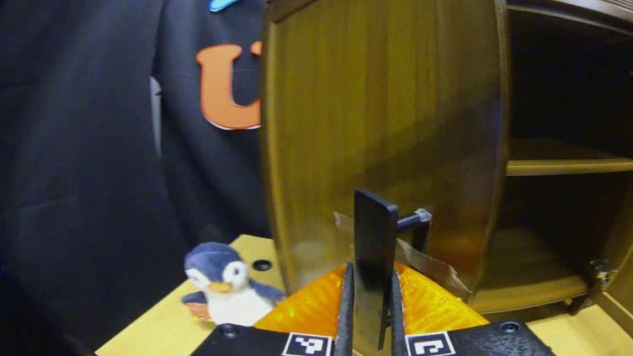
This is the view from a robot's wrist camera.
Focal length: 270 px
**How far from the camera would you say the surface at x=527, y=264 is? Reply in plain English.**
In camera coordinates, the surface at x=527, y=264 has a depth of 0.376 metres.

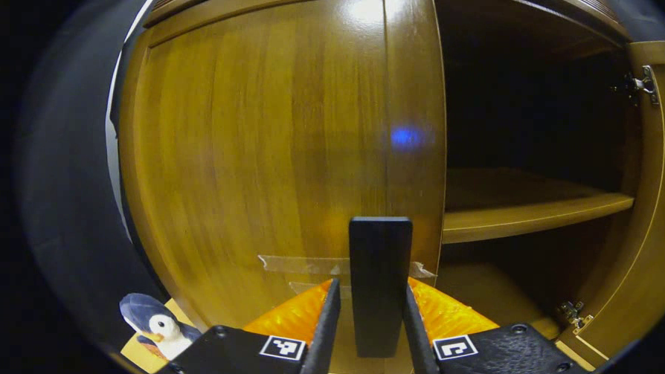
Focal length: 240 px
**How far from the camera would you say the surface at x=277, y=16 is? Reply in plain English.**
In camera coordinates, the surface at x=277, y=16 has a depth of 0.107 metres.

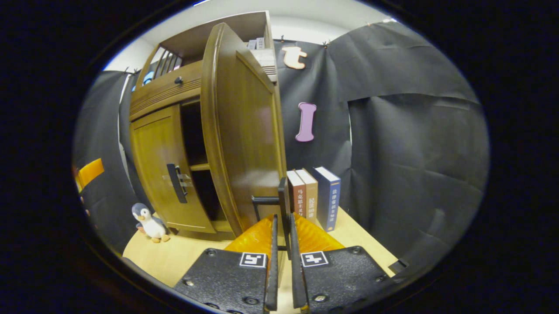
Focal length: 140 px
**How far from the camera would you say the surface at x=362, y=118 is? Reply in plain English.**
In camera coordinates, the surface at x=362, y=118 has a depth of 0.809 metres.

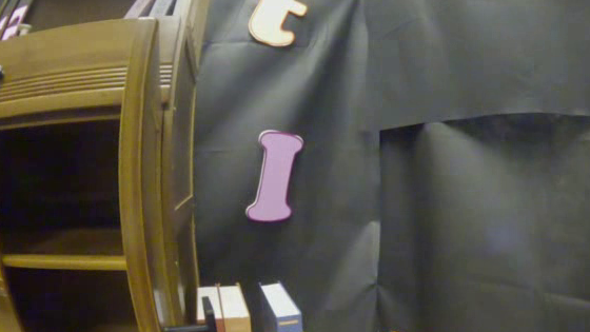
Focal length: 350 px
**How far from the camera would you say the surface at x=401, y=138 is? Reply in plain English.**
In camera coordinates, the surface at x=401, y=138 has a depth of 1.011 metres.

